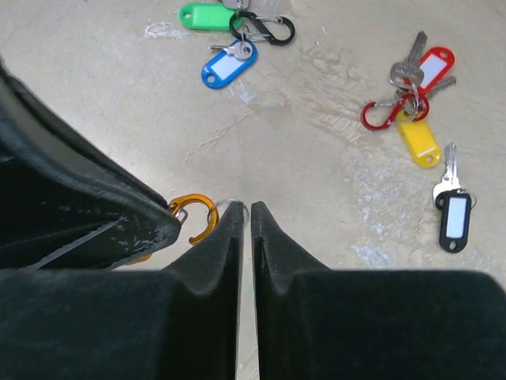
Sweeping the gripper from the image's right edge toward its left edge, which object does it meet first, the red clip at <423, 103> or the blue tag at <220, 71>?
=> The red clip
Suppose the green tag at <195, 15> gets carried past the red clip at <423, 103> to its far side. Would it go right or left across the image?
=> Right
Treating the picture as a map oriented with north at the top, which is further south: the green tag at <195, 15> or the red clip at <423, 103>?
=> The red clip
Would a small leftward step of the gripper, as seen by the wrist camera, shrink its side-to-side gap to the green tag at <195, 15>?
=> Yes
